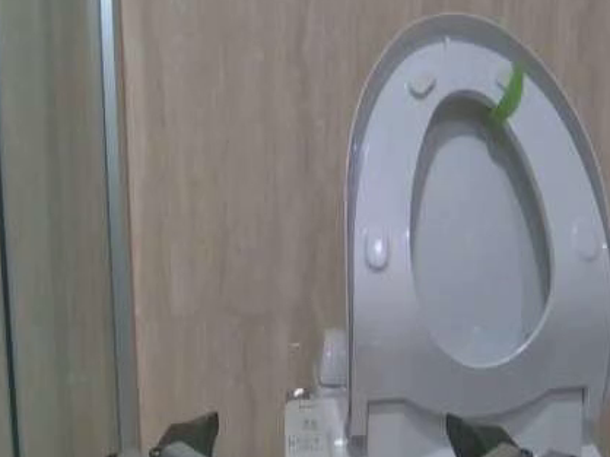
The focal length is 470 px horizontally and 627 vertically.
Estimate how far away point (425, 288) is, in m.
0.716
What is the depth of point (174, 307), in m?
0.969
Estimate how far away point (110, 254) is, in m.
0.945
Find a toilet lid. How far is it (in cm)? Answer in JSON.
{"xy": [483, 301], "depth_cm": 73.1}
